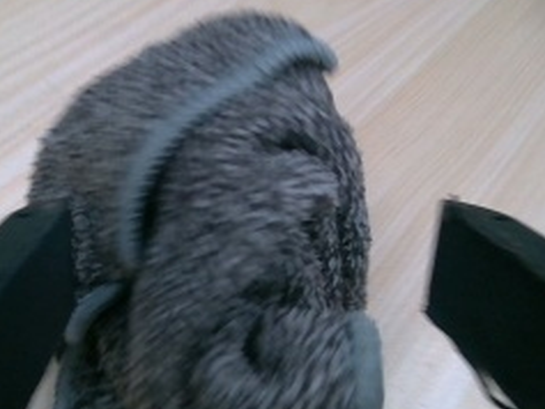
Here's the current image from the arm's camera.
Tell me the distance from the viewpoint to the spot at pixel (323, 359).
9.4 cm
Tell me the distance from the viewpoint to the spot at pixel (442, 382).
16.0 cm
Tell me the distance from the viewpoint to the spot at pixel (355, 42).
23.7 cm
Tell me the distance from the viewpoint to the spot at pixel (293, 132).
11.1 cm
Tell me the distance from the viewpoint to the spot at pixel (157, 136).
10.5 cm
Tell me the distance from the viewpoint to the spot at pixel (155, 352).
9.9 cm
